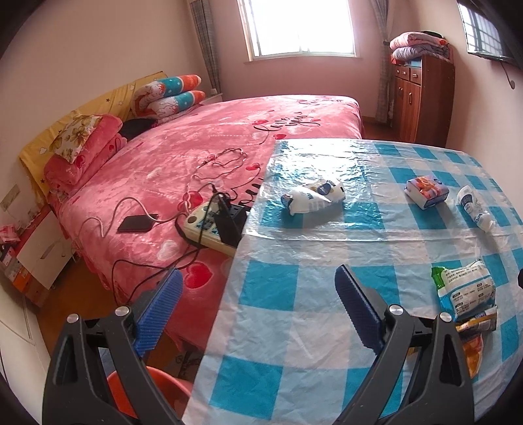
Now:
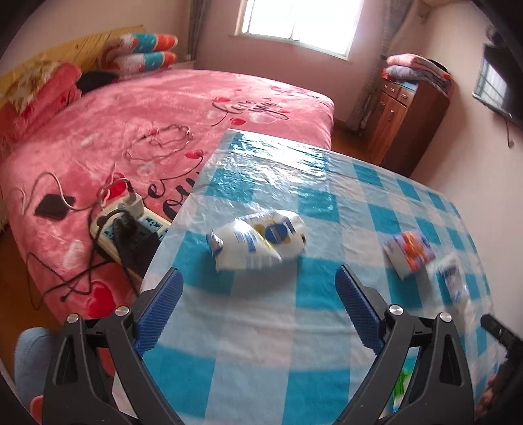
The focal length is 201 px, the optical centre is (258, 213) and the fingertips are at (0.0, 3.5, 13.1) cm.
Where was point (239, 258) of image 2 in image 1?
[304, 203]
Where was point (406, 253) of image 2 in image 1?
[420, 189]
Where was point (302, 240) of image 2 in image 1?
[341, 190]
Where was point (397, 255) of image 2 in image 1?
[414, 192]
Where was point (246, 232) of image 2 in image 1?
[305, 191]
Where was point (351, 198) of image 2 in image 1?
[375, 166]
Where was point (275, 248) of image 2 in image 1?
[325, 196]
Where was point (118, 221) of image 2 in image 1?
[210, 213]
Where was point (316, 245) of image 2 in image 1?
[353, 195]
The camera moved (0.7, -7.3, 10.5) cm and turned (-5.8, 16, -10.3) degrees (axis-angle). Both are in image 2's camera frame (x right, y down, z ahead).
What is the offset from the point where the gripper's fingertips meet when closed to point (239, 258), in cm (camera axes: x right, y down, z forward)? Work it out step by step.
In image 1: (304, 203)
Lens distortion: small
Corrected for the turn = (304, 203) rotated by (5.8, -16, 10.3) degrees = (250, 186)
Parallax in y = 186 - 258 = -72 px
Pixels from centre = 186 - 213 = -27 px
Depth = (focal length * move down - pixels from centre * move ahead) / parallax = (201 * (-7.3) - (-27) * 10.5) / (-72) = (-1467.3 - (-283.5)) / (-72) = -1183.8 / (-72) = 16.4 cm
Right of the camera = (x - centre x) * depth / focal length = (239 - 258) * 16.4 / 201 = -1.6 cm
Down from the camera = (y - centre y) * depth / focal length = (258 - 213) * 16.4 / 201 = 3.7 cm
From the fingertips = (right, down, depth) - fingertips = (-1.6, 3.7, 16.4) - (0.0, 3.5, 13.1) = (-1.6, 0.2, 3.3) cm
Would closing now pinch that exact spot? no
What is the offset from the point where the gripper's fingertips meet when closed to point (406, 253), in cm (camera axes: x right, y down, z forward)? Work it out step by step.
In image 1: (420, 189)
Lens distortion: too large to triangulate
Depth: about 18.5 cm
Right of the camera: about 17.3 cm
Down from the camera: about 4.7 cm
From the fingertips = (right, down, depth) - fingertips = (17.3, 4.7, 18.5) - (0.0, 3.5, 13.1) = (17.3, 1.2, 5.4) cm
Would closing now pinch that exact spot? no
